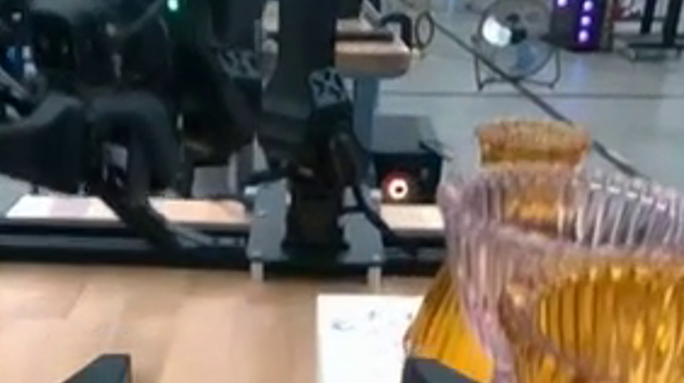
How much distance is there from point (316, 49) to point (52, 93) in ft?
0.866

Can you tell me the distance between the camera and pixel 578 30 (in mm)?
5767

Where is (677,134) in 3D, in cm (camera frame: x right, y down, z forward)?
(167.4, -27.5, 439.2)

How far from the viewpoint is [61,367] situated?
21.86 inches

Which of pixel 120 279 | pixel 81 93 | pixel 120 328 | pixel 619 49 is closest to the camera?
pixel 81 93

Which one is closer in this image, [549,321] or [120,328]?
[549,321]

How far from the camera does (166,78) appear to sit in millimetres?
556

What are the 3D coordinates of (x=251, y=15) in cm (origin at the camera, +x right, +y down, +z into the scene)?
(-7.2, -13.4, 61.3)

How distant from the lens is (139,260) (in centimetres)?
73.1

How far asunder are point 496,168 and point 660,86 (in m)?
5.527

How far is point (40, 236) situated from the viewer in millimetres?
744

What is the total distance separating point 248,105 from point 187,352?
19.5cm

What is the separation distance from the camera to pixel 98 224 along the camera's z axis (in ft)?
2.518

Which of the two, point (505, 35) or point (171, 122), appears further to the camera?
point (505, 35)

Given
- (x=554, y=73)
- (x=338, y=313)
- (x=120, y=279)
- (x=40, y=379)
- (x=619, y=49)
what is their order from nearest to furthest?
(x=338, y=313) → (x=40, y=379) → (x=120, y=279) → (x=554, y=73) → (x=619, y=49)

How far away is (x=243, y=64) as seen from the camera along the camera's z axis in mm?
605

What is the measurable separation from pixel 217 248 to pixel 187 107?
18.9cm

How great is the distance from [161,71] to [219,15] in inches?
2.99

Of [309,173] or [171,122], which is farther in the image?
[309,173]

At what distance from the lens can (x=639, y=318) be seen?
0.184 m

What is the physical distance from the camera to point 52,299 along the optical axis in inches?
25.78

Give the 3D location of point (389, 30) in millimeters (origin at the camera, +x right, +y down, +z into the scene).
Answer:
(115, -432, 2222)
